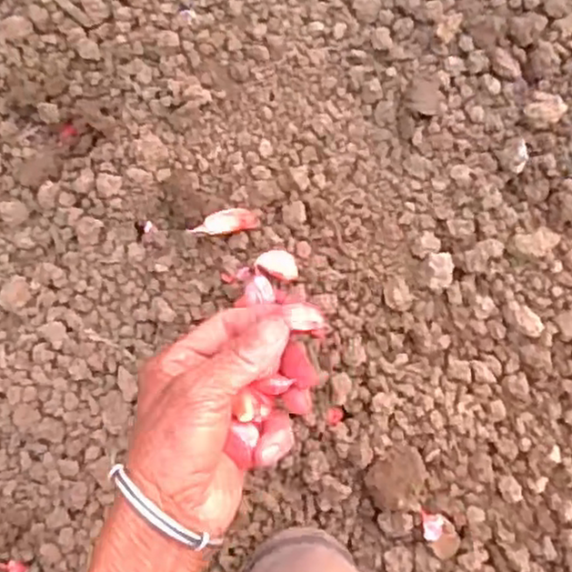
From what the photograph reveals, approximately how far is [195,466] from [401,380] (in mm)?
173

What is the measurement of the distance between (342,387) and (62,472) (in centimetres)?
19.8

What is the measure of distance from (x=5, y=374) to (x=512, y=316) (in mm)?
339

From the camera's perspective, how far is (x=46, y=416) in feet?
1.561

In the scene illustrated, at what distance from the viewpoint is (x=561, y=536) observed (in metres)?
0.442

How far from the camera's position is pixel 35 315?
0.482 meters

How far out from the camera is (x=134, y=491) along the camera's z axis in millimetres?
323

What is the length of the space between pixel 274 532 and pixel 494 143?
0.288m

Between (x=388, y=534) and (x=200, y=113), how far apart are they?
0.298 meters

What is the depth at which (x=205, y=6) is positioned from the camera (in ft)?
1.562

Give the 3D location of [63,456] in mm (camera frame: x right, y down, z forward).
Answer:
(-149, 115, 475)

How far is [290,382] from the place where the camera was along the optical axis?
1.224ft

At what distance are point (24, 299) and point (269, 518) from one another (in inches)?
8.66

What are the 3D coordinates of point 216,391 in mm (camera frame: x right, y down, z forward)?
(-33, 50, 335)

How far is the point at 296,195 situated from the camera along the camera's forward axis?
461 mm

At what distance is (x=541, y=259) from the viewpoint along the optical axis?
443 millimetres

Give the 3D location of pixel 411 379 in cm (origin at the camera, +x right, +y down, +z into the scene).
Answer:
(8.0, 6.0, 45.4)

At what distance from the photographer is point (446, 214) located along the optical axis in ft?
1.470
